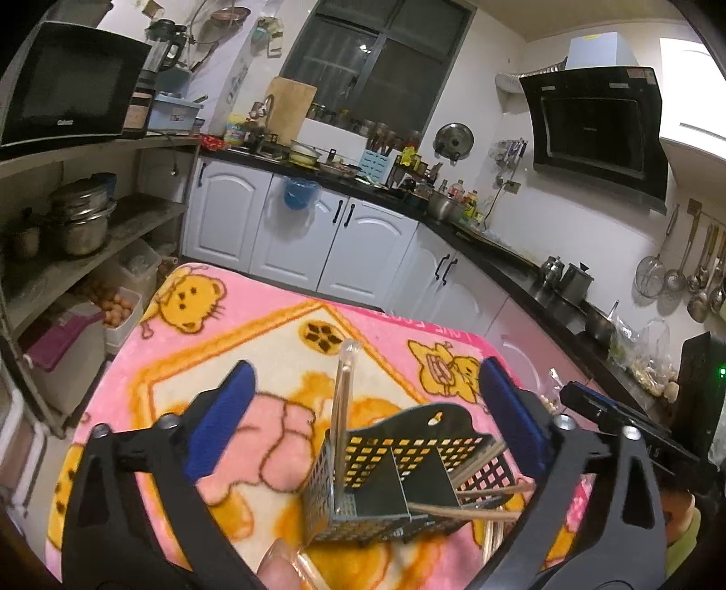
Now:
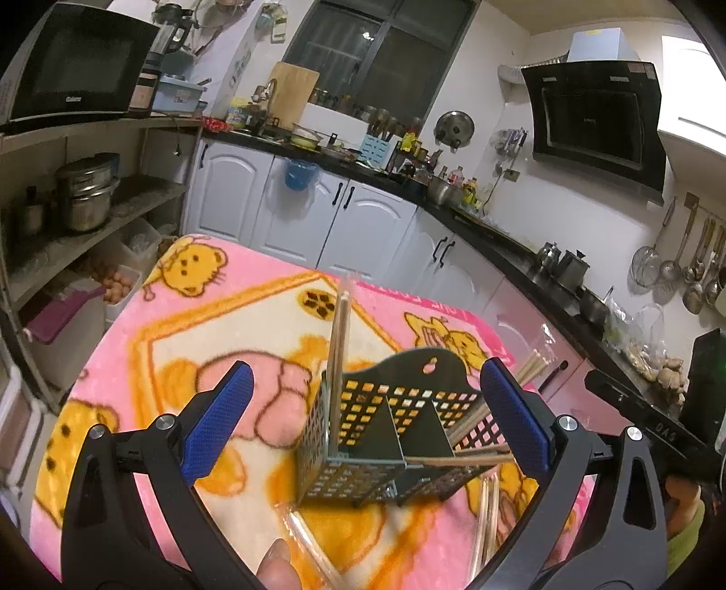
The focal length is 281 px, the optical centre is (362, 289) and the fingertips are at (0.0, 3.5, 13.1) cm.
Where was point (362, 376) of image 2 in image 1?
[367, 432]
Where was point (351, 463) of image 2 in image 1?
[358, 519]
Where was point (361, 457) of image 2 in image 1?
[367, 513]
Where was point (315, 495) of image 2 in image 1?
[322, 539]
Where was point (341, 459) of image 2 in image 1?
[348, 516]
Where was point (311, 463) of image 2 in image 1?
[318, 512]
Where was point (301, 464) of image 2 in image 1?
[307, 509]
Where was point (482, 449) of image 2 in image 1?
[486, 492]
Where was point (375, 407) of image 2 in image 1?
[380, 456]
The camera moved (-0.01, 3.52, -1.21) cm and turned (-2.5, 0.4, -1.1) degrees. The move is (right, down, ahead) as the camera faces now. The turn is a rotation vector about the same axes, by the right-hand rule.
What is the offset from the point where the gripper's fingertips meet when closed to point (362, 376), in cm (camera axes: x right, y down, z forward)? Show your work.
In image 1: (367, 432)
Lens distortion: too large to triangulate
Depth by eye ≈ 22.1 cm
Right of the camera ≈ 0.0 cm
Down from the camera ≈ 7.1 cm
From the fingertips = (right, down, depth) - fingertips = (0.0, 7.1, 22.1) - (0.0, 3.5, 13.1) = (0.0, 3.6, 9.0) cm
Would the fingertips close on that exact spot? no
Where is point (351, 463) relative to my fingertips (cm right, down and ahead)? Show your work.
In image 1: (358, 519)
Lens distortion: too large to triangulate
Depth by eye ≈ 16.4 cm
Right of the camera ≈ -0.8 cm
Down from the camera ≈ 11.8 cm
From the fingertips = (right, down, depth) - fingertips = (-0.8, 11.8, 16.4) - (0.0, 3.5, 13.1) = (-0.8, 8.3, 3.3) cm
Would the fingertips close on that exact spot? no
